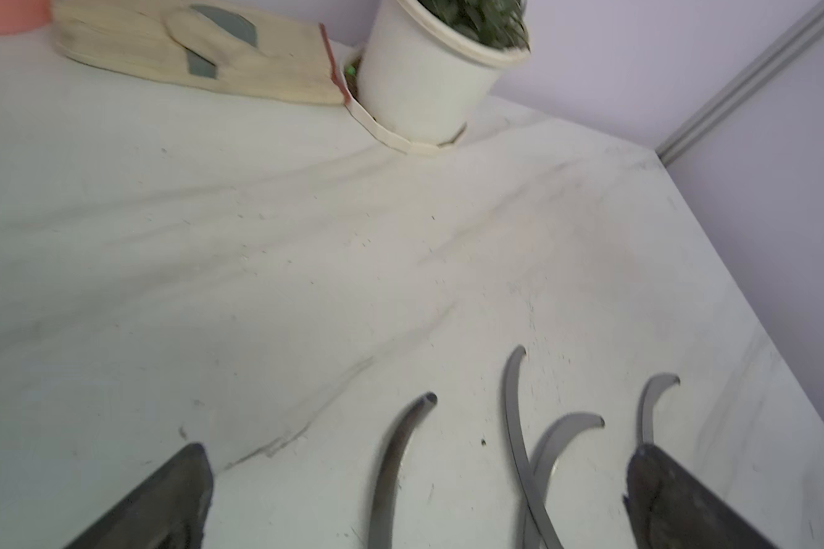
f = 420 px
Tell me whether the thin curved grey blade seen at 574,424 is left or right of the end effector.
right

What's the forward offset of the thin curved grey blade seen at 574,424 from the fingertips along the tool axis? No need to be exact.
8 in

